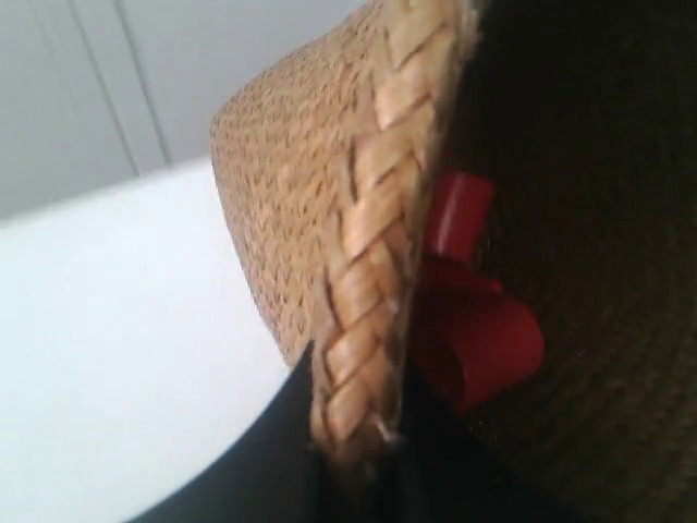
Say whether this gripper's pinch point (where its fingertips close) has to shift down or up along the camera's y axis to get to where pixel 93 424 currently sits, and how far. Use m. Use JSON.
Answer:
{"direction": "down", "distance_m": 0.103}

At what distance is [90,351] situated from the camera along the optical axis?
1.431ft

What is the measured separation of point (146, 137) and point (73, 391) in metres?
0.33

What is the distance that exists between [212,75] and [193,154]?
0.329ft

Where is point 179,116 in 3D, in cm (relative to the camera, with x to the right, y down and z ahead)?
(-20.0, -14.5, 64.5)

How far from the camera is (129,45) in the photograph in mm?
570

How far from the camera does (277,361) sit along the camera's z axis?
16.91 inches

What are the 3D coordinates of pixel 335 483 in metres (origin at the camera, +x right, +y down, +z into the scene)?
(-0.001, 0.031, 0.069)

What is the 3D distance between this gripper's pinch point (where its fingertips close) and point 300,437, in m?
0.04

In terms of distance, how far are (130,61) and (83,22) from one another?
0.188 feet

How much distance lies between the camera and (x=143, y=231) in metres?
0.54

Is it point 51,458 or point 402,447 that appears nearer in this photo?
point 402,447

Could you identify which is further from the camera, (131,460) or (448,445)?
(131,460)

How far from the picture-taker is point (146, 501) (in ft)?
1.16

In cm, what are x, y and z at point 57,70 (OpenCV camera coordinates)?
(-29.3, -16.9, 54.9)

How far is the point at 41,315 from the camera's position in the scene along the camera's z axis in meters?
0.46

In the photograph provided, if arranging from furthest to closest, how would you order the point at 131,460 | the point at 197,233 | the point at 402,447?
1. the point at 197,233
2. the point at 131,460
3. the point at 402,447

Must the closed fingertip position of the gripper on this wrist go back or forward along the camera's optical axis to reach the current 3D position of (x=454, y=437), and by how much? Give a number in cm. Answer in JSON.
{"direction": "back", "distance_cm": 4.0}

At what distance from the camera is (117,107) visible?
1.977 ft

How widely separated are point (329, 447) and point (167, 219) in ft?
1.70

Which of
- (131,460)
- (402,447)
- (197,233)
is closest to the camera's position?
(402,447)

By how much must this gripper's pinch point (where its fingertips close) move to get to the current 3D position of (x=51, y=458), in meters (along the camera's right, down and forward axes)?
(-0.204, 0.120, 0.253)

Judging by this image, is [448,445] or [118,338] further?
[118,338]

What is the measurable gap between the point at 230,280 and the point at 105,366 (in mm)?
124

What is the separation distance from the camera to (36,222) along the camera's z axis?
550 mm

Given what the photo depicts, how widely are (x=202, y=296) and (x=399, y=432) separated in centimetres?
42.3

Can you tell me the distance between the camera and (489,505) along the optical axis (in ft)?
0.20
